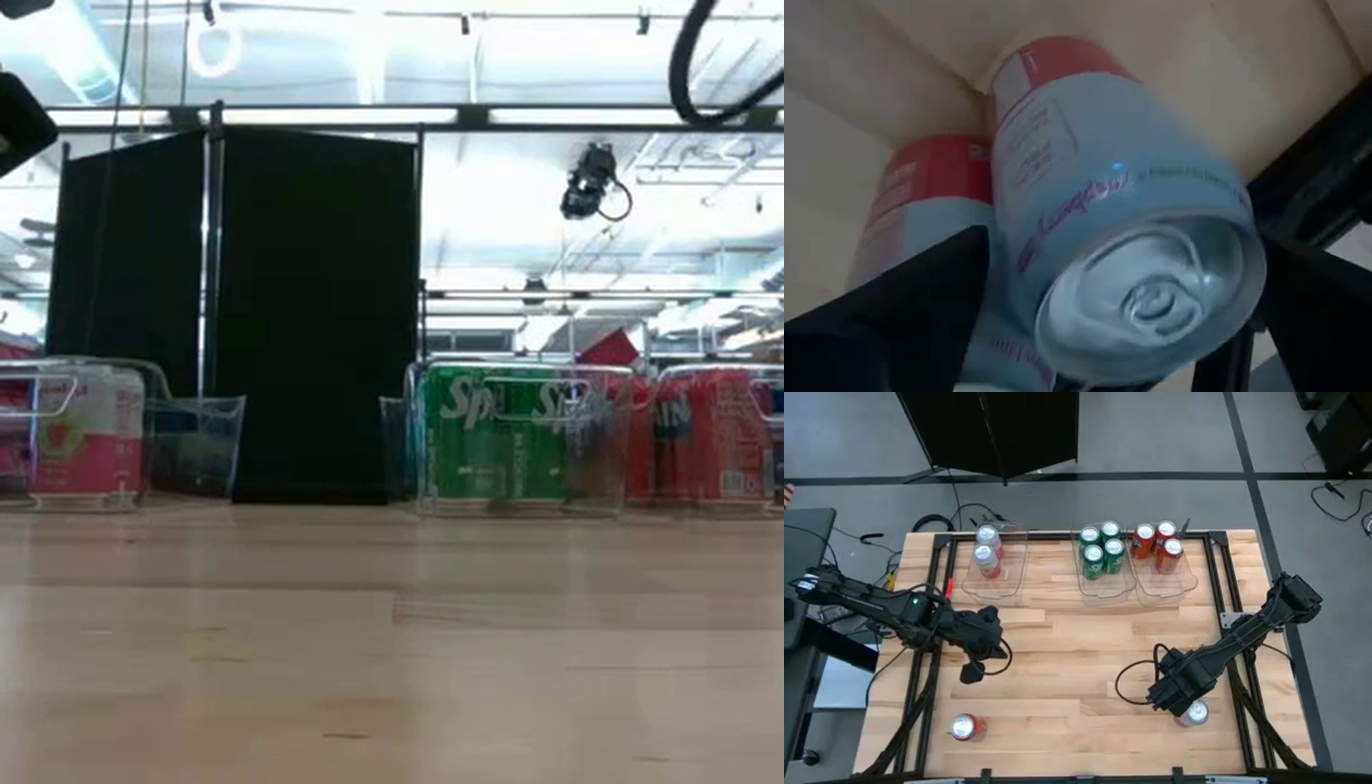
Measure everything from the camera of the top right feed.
Prompt: For this image, determine the depth of the silver-white can @ (1106, 242). A rough figure will do. Spell it out.
Response: eight centimetres

